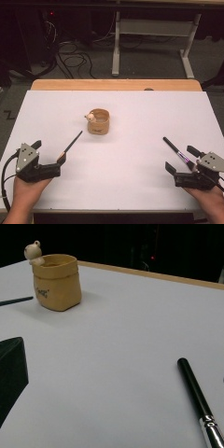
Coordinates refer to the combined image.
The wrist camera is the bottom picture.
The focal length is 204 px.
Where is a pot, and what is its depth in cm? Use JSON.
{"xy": [56, 282], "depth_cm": 31.6}
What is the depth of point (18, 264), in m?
0.61
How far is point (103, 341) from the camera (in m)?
0.27
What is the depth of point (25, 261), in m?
0.64
